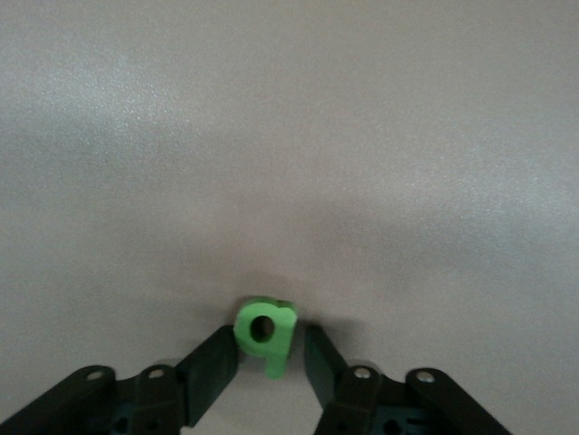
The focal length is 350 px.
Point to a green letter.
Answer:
(265, 332)

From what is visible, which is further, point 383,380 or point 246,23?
point 246,23

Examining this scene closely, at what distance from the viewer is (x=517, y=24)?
13.5 centimetres

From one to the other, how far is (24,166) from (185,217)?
68 millimetres

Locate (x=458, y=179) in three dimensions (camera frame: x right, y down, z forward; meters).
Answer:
(0.068, -0.017, 0.143)

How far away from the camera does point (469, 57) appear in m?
0.14

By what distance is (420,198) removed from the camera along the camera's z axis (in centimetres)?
14.4

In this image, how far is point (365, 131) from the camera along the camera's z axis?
0.14 metres

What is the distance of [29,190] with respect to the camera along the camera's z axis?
142mm

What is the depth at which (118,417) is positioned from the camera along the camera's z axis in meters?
0.10

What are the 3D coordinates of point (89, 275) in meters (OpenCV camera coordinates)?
(-0.086, 0.023, 0.147)

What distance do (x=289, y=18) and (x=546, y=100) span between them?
0.352 ft

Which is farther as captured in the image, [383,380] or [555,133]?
[555,133]

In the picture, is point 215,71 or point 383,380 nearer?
point 383,380

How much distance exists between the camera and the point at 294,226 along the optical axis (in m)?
0.14

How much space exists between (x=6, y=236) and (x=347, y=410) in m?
0.15

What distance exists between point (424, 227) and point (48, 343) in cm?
16.8

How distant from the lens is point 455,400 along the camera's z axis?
9.6 cm
